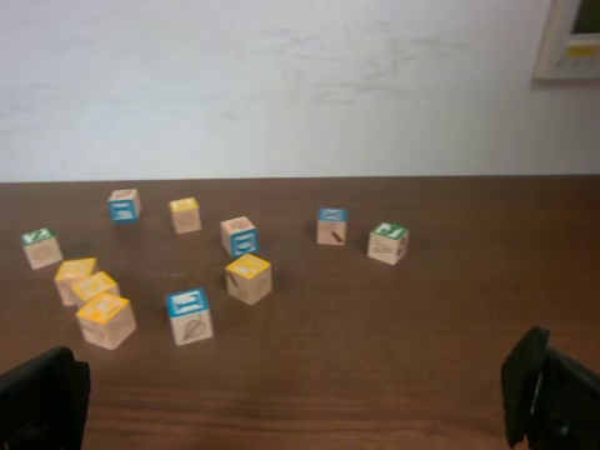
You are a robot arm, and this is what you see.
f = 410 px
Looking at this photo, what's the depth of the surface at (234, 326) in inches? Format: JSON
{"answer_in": 13.6}
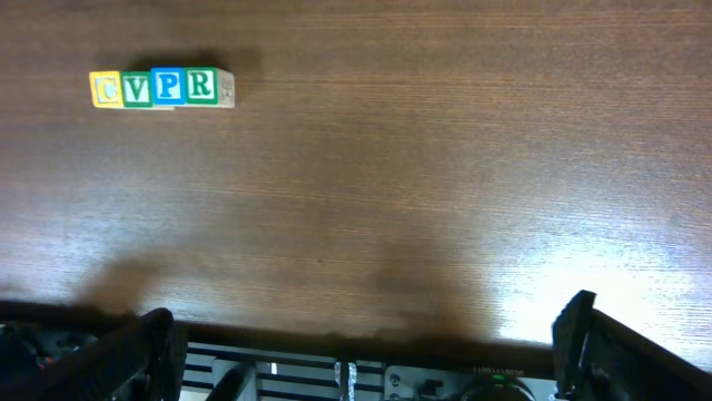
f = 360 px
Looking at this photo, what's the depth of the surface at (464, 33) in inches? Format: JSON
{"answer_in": 11.6}
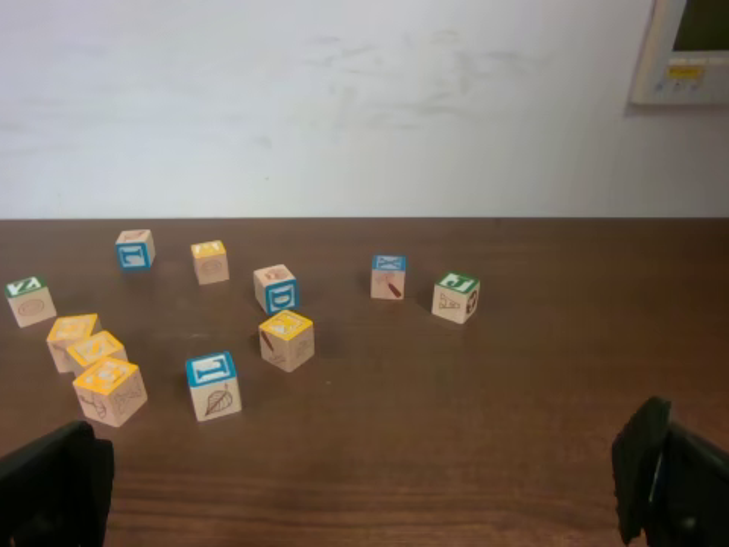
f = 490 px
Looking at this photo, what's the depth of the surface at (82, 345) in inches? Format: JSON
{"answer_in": 13.5}
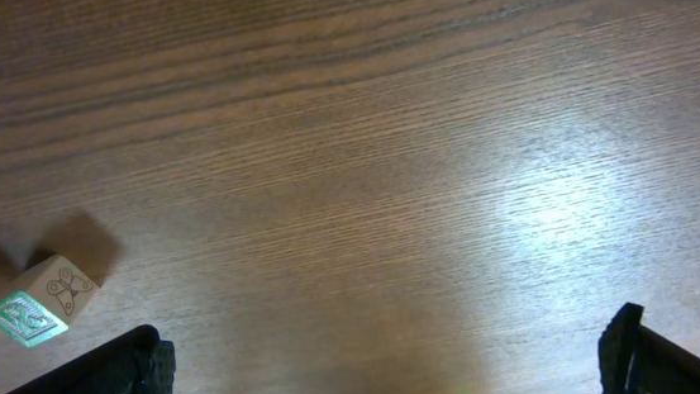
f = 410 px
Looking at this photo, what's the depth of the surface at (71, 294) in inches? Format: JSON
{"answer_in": 8.8}
